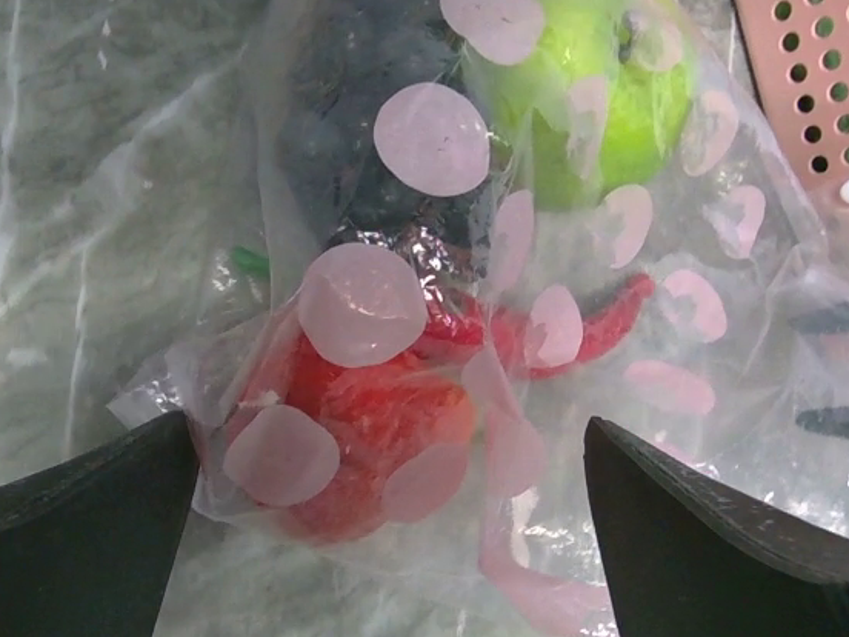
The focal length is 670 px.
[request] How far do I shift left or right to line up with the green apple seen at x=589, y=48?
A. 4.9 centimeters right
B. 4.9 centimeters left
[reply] A
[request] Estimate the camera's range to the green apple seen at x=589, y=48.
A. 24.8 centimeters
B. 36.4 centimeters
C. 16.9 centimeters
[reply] C
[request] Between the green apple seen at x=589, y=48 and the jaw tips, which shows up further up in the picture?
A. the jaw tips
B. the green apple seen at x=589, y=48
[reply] B
